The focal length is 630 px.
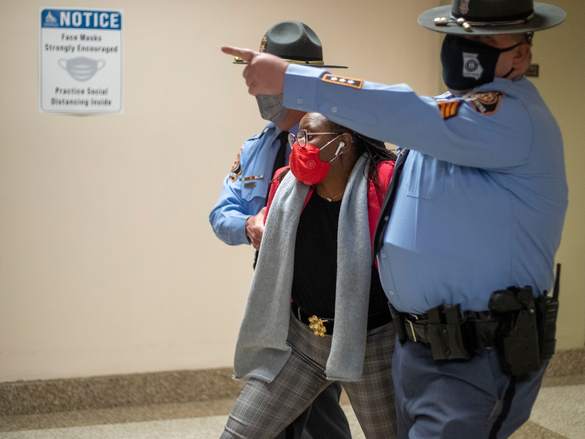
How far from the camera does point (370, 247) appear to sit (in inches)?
72.9

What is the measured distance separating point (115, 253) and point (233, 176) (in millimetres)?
1388

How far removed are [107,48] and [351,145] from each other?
2.14m

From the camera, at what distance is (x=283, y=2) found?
3.73 m

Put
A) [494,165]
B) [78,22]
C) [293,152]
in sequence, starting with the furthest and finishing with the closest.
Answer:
[78,22]
[293,152]
[494,165]

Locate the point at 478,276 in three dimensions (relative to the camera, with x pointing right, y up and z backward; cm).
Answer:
(45, -14, -150)

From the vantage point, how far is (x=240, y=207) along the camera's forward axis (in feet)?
8.34

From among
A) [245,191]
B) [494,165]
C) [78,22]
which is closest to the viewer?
[494,165]

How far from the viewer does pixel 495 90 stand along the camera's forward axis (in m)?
1.51

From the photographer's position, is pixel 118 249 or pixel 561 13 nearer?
pixel 561 13

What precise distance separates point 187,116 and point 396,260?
7.93 ft

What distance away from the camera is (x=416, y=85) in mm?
3890

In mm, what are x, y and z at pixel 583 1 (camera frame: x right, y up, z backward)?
(1838, 1375, -3897)

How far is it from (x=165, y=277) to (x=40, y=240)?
0.72 metres

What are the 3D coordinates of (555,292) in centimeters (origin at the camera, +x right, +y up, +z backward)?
(80, -22, -188)

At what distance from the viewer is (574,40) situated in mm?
3904

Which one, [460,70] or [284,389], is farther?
[284,389]

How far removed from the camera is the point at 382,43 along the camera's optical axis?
384cm

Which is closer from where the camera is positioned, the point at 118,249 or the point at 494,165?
the point at 494,165

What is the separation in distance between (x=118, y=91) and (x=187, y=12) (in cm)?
60

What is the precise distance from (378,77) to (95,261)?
200cm

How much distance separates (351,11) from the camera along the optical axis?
3793 mm

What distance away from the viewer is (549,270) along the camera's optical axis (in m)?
1.61
